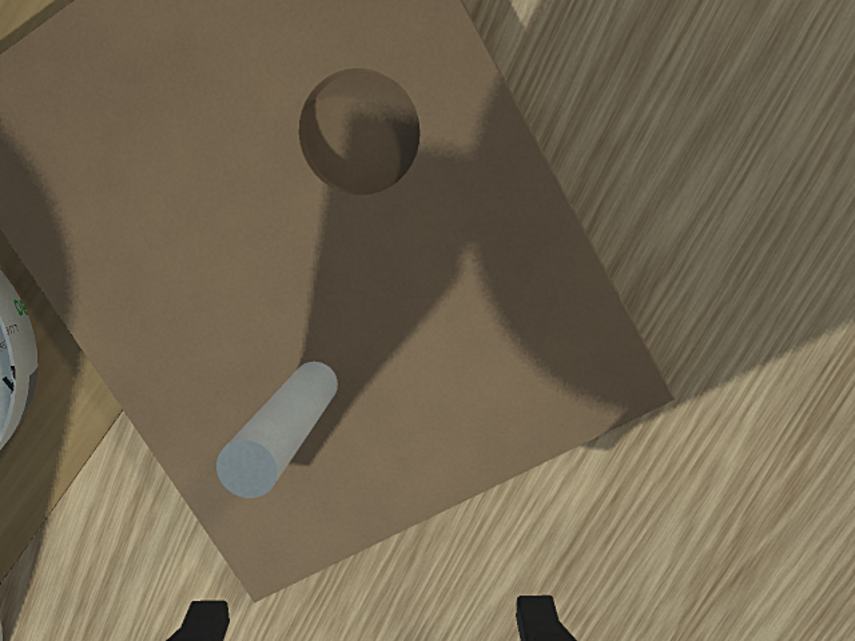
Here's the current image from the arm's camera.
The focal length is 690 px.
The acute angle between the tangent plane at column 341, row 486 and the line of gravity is 90°.
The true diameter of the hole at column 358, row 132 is 1 in.
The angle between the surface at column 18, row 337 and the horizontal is 81°.
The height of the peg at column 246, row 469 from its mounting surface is 2 in.
